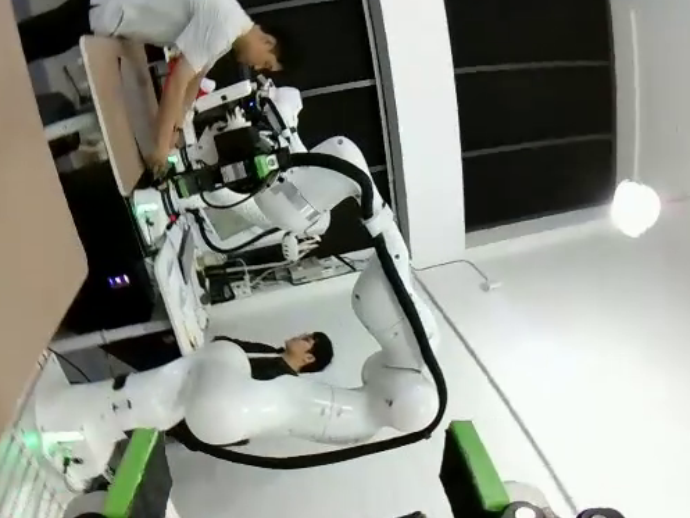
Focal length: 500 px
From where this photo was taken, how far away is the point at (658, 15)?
It's about 3.58 m away.
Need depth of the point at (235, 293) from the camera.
That's 4.84 m.
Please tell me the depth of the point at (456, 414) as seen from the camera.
It's about 3.24 m away.
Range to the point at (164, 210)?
Looks like 1.84 m.
